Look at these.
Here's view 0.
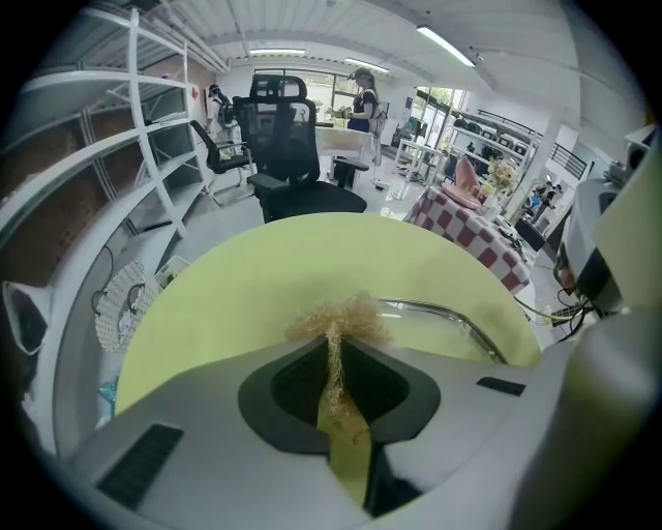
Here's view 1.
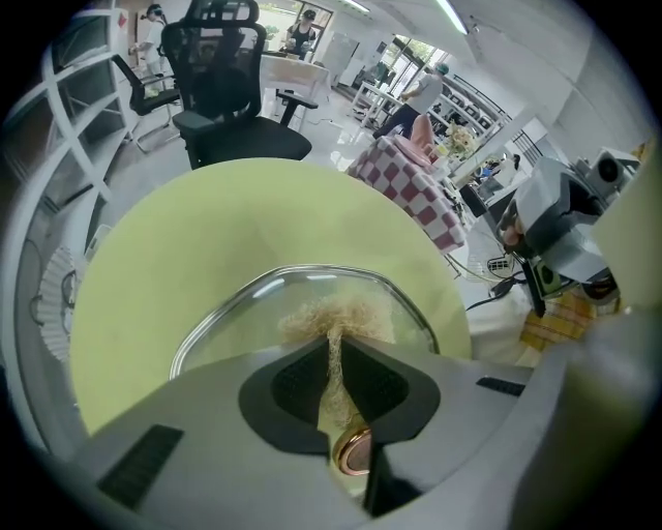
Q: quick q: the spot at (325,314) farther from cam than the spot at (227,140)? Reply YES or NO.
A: NO.
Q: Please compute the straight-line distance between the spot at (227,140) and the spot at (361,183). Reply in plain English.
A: I get 738 millimetres.
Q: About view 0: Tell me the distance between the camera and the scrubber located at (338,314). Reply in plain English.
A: 117 millimetres, roughly.
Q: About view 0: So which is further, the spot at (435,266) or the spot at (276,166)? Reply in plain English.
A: That's the spot at (276,166).
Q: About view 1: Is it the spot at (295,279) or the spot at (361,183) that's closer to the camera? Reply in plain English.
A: the spot at (295,279)
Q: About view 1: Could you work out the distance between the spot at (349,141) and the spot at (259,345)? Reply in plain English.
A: That's roughly 2633 millimetres.
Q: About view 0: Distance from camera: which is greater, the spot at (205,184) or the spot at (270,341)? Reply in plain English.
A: The more distant is the spot at (205,184).
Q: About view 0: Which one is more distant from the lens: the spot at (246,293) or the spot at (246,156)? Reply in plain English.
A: It's the spot at (246,156).
